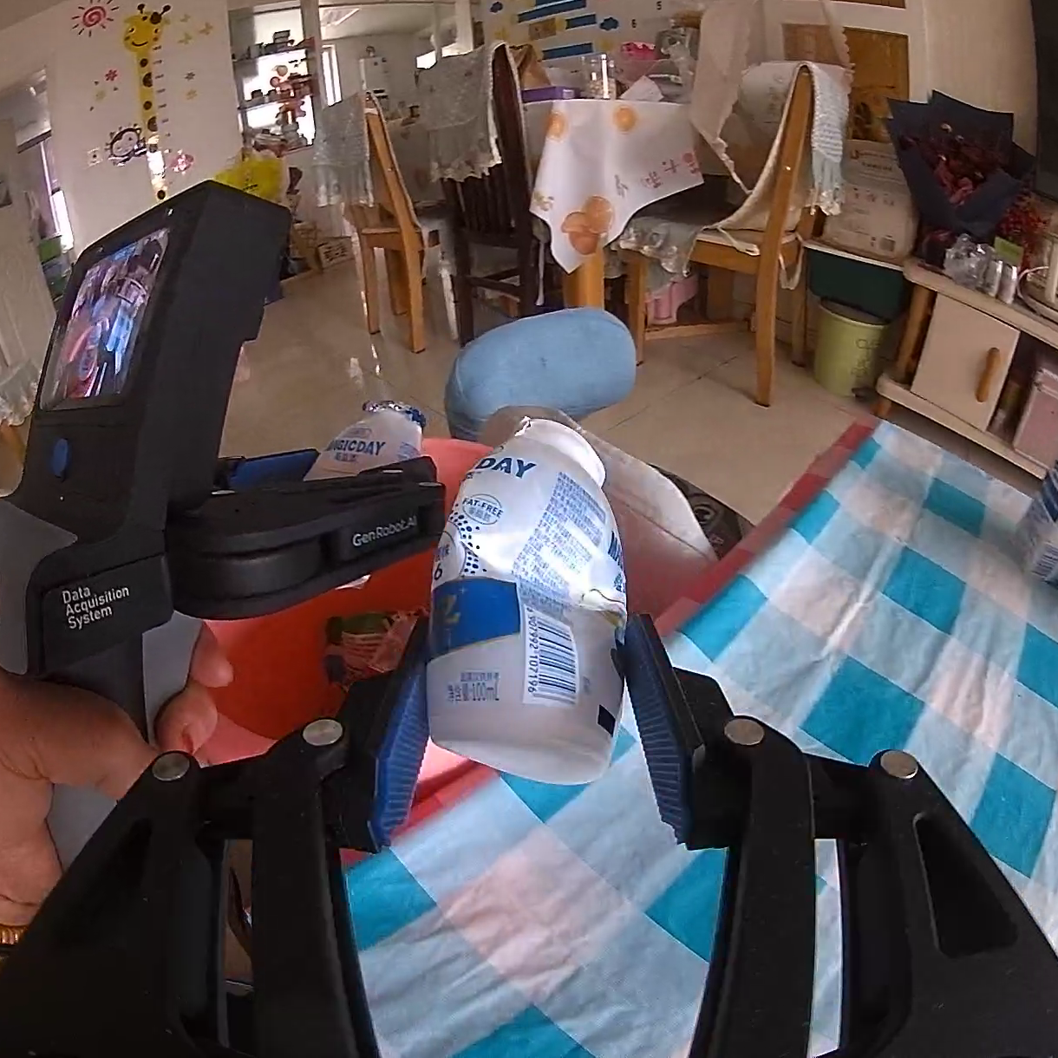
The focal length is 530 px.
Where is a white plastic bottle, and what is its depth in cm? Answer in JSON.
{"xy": [390, 429], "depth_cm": 22.7}
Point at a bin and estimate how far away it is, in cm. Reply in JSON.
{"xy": [847, 336], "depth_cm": 123.2}
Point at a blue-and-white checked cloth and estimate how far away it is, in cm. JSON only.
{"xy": [539, 918], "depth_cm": 15.6}
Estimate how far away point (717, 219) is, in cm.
116.0
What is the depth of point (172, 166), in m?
1.993
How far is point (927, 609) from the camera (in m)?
0.252
